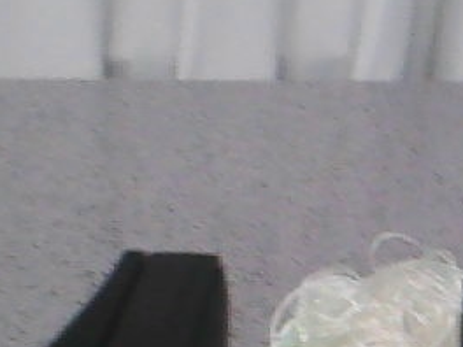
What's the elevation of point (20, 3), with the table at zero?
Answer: approximately 0.065 metres
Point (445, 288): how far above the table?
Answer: approximately 0.063 metres
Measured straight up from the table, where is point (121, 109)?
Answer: approximately 0.000 metres
